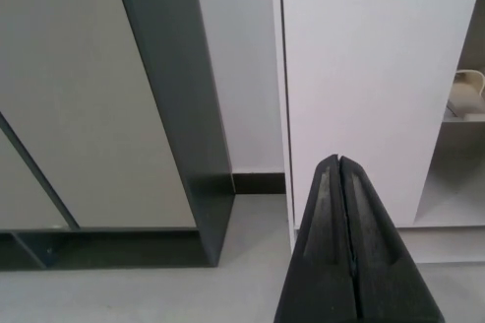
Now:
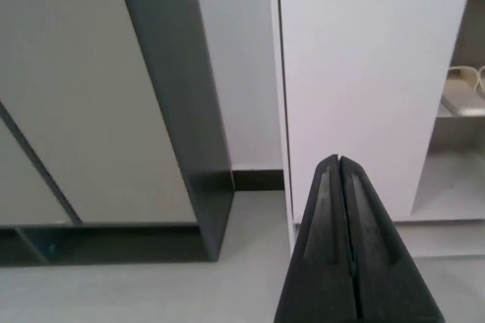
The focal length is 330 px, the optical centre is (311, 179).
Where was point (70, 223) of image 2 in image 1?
[67, 227]
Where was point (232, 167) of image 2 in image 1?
[233, 171]
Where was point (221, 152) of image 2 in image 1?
[222, 155]
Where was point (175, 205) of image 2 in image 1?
[174, 209]
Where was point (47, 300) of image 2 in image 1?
[43, 306]
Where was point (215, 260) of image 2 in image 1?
[215, 265]
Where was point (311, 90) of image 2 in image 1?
[314, 94]
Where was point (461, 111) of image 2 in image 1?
[467, 116]
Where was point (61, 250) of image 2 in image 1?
[58, 254]
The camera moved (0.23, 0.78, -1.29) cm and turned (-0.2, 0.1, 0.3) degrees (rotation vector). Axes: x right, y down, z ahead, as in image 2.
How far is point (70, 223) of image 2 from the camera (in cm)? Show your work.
Match in image 1: (67, 227)
Lens distortion: small
With the camera's turn undone = (67, 227) rotated by (0.2, -0.1, -0.3) degrees = (66, 227)
Disparity in x = 66 − 70 = -4 px, too small to triangulate
Estimated depth ≈ 65.6 cm
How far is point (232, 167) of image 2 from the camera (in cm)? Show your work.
Match in image 1: (233, 171)
Lens distortion: small
With the camera's turn undone = (233, 171) rotated by (0.2, -0.1, -0.3) degrees = (232, 170)
Disparity in y = 170 − 167 = 3 px, too small to triangulate
Estimated depth ≈ 89.7 cm
